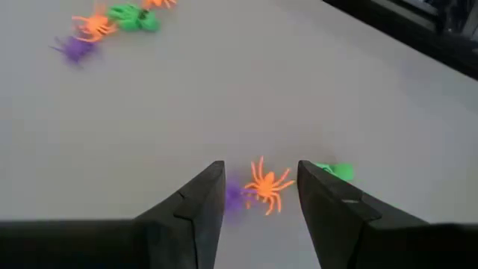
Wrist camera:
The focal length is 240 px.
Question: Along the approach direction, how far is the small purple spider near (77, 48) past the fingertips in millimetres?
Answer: 92

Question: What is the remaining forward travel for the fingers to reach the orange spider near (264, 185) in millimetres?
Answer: 39

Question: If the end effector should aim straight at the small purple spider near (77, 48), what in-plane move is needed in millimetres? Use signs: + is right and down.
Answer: (-130, -51)

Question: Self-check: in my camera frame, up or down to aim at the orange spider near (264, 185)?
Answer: down

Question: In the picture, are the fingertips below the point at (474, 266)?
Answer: no

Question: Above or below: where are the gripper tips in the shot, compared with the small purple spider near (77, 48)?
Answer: below

